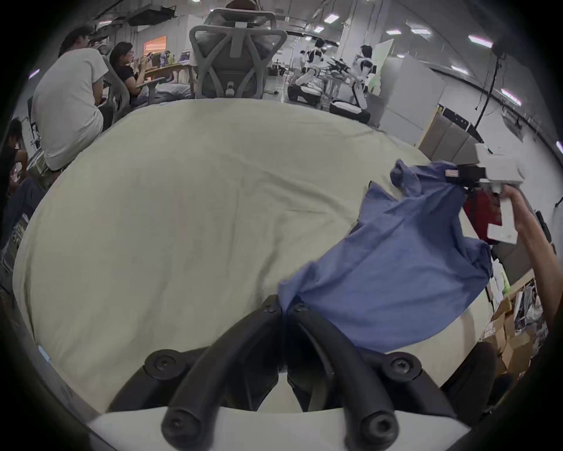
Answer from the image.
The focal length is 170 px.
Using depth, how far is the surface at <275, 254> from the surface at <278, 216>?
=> Somewhere around 6.5cm.
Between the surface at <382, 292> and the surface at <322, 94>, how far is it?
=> Around 394.3cm, point to point.
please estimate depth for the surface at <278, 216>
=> 25.2cm, roughly.
